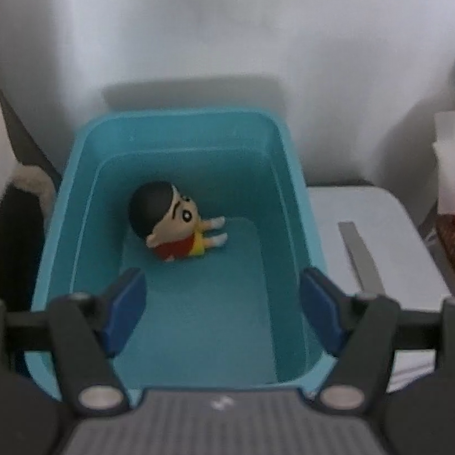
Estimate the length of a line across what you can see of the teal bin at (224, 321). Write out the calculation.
Physical size: about 19.8 cm
Edge pixels: (41, 260), (320, 246)
Apparent size = sqrt((320 - 41)^2 + (260 - 246)^2) = 279 px
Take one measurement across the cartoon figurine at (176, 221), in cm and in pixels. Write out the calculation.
Physical size: about 6.8 cm
Edge pixels: (155, 254), (191, 199)
Apparent size = sqrt((191 - 155)^2 + (254 - 199)^2) = 66 px
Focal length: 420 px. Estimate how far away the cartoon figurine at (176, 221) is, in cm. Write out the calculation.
Distance from the camera = focal length * physical size / apparent size = 420 * 6.8 / 66 = 43.3 cm
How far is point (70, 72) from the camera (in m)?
0.432
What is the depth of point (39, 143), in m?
0.493
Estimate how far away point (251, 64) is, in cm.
45.6
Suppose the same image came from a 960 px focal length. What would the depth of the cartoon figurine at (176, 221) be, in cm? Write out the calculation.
Distance from the camera = focal length * physical size / apparent size = 960 * 6.8 / 66 = 98.9 cm
